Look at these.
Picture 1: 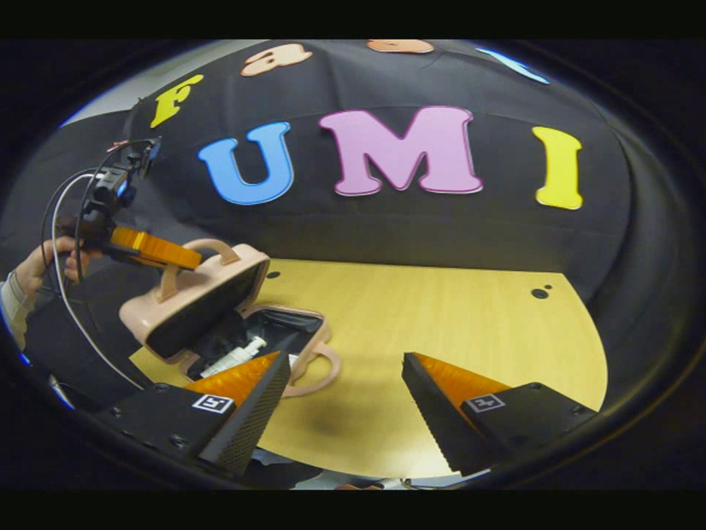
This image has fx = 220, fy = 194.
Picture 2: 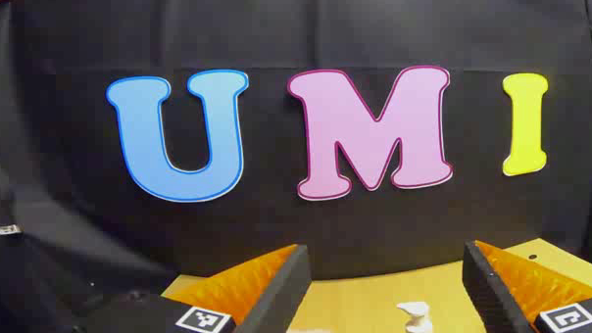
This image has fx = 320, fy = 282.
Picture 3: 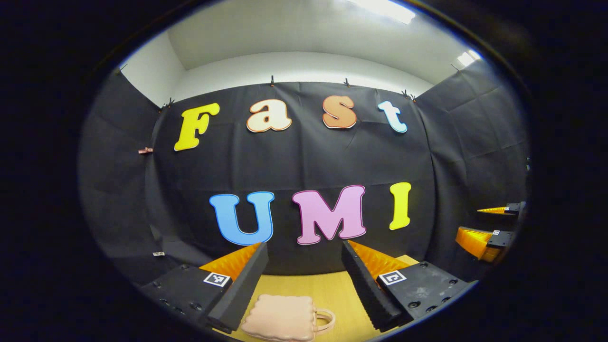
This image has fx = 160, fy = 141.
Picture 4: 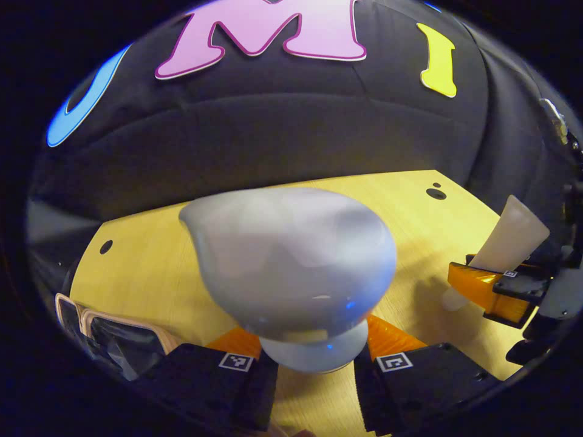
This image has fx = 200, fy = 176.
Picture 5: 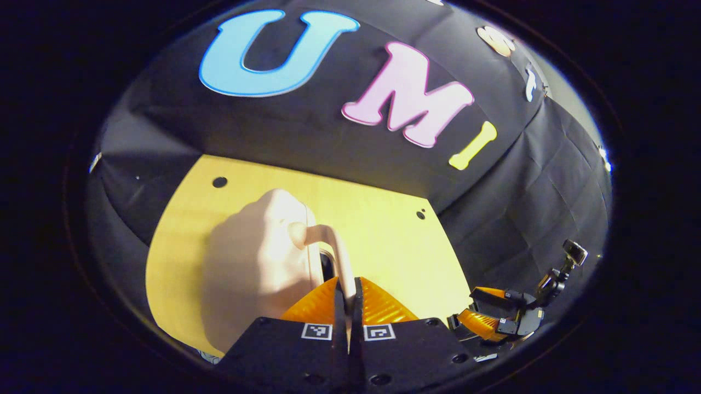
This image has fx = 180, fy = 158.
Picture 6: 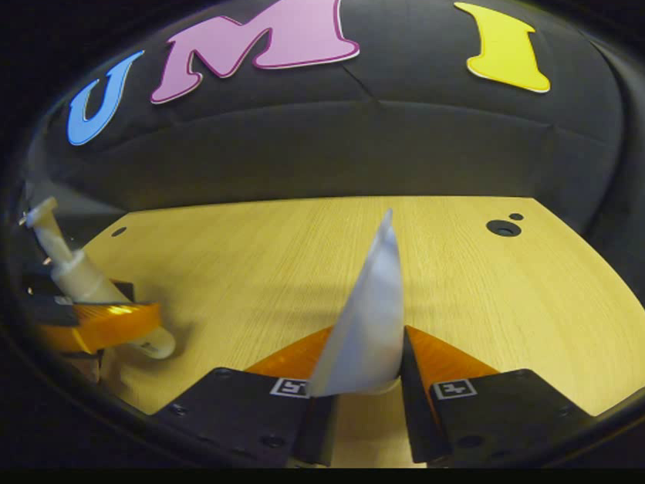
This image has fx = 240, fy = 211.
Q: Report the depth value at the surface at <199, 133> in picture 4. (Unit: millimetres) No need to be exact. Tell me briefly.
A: Roughly 321 mm from the viewpoint.
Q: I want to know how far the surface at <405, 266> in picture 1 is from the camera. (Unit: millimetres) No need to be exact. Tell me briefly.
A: 708 mm.
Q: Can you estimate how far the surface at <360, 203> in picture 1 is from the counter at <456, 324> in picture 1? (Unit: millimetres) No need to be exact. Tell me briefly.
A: Around 430 mm.
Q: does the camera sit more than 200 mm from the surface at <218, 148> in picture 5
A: yes
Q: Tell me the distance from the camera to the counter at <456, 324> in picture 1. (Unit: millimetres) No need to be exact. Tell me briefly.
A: Looks like 461 mm.
